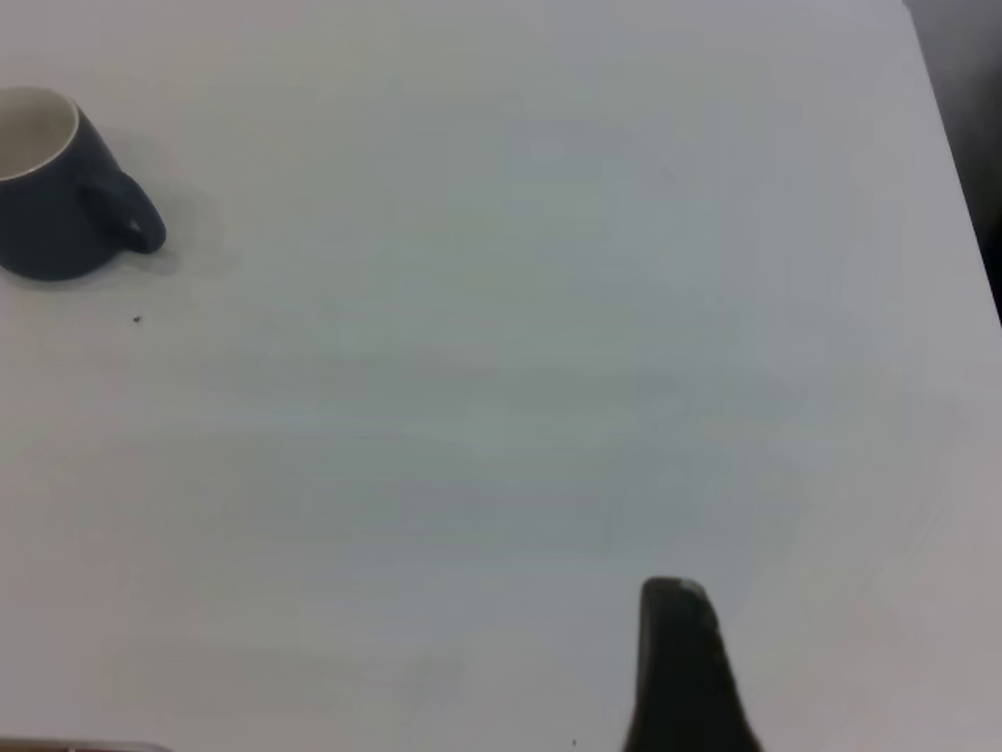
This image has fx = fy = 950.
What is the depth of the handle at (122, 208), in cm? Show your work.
Actual size ≈ 5.7 cm
Endpoints: (97, 176), (155, 250)
Apparent size = √((155 - 97)² + (250 - 176)²) = 94 px
Distance from the camera = focal length · actual size / apparent size = 950 · 5.7 / 94 = 57.6 cm
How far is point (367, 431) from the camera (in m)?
0.530
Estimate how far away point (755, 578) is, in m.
0.483
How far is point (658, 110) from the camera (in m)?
0.660
